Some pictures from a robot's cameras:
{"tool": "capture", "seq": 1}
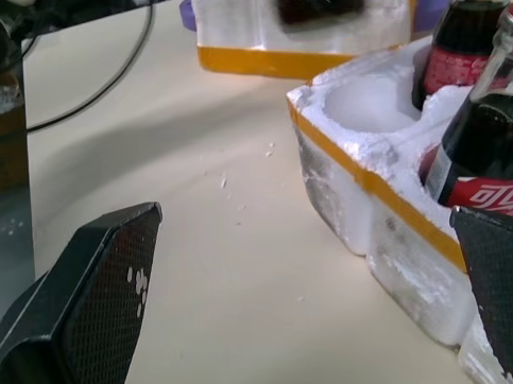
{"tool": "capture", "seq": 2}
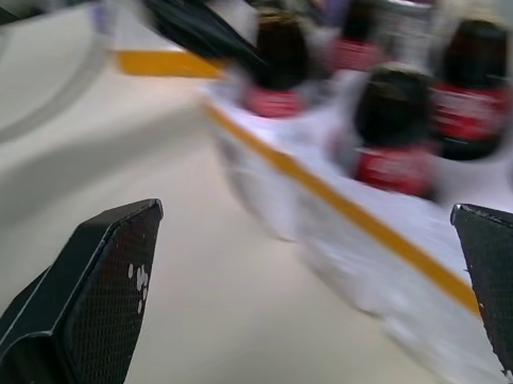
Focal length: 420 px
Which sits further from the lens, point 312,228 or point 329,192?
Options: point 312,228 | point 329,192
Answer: point 312,228
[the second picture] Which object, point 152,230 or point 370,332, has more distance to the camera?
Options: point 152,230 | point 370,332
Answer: point 370,332
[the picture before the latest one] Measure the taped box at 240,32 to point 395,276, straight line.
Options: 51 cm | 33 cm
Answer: 33 cm
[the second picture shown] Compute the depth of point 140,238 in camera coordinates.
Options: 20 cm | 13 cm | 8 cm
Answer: 8 cm
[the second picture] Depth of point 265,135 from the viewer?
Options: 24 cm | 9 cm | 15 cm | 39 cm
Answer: 24 cm
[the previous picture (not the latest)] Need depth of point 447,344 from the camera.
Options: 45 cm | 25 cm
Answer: 25 cm
